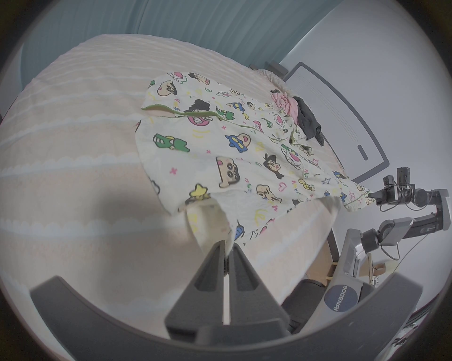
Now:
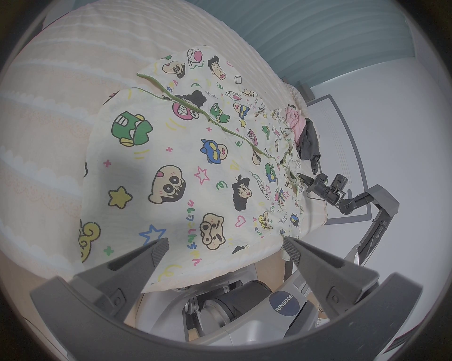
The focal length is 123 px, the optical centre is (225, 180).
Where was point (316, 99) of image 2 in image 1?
[290, 71]
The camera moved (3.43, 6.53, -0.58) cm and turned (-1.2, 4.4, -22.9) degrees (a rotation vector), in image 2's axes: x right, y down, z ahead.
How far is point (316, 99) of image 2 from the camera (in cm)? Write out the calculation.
Match in image 1: (290, 71)
Lens distortion: too large to triangulate
Depth ≈ 121.3 cm
